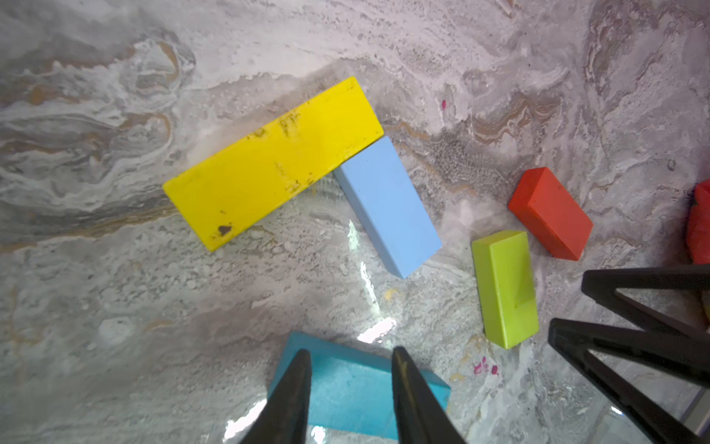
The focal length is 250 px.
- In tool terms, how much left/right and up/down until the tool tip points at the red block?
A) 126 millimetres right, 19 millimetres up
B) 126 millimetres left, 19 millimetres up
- A
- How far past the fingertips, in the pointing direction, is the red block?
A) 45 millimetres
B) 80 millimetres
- B
